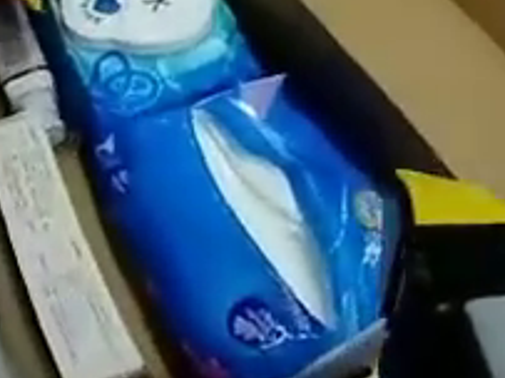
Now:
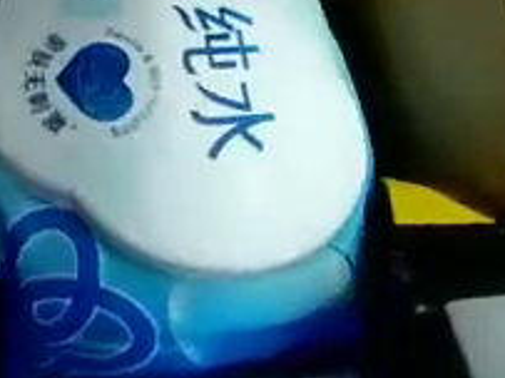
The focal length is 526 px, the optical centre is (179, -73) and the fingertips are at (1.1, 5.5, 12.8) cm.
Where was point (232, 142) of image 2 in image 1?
[159, 5]
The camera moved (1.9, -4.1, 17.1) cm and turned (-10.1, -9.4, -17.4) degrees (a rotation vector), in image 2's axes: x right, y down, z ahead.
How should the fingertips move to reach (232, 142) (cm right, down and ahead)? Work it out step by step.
In image 1: (159, 5)
Lens distortion: large, but it mostly cancels out here
Without the rotation = (159, 5) rotated by (10.1, 9.4, 17.4) degrees = (236, -83)
Parallax in y = -83 - 142 = -225 px
Pixels from centre = -83 - (-73) = -10 px
Depth = (focal length * move down - pixels from centre * move ahead) / parallax = (526 * (-4.1) - (-10) * 17.1) / (-225) = (-2156.6 - (-171)) / (-225) = -1985.6 / (-225) = 8.8 cm
Right of the camera ≈ 0.9 cm
Down from the camera ≈ 3.9 cm
From the fingertips = (right, down, depth) - fingertips = (0.9, 3.9, 8.8) - (1.1, 5.5, 12.8) = (-0.2, -1.6, -4.0) cm
Between the fingers? maybe
